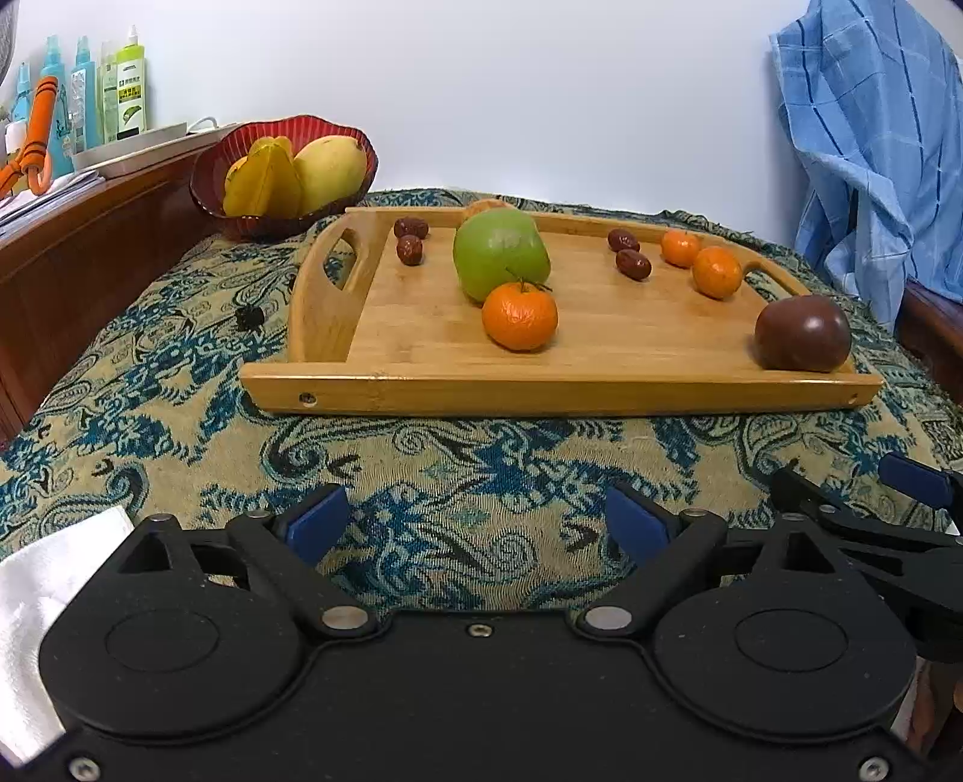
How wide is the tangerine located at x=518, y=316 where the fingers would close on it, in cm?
4.0 cm or so.
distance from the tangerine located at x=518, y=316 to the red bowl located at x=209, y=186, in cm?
It comes to 41.1 cm.
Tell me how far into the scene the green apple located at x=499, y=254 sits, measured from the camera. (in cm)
Its depth is about 24.0 cm.
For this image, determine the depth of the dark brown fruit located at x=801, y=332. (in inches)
I'd estimate 8.2 in.
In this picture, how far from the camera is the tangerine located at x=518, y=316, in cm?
Roughly 22.3 cm.
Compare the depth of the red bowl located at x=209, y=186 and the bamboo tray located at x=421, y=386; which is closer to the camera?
The bamboo tray is nearer.
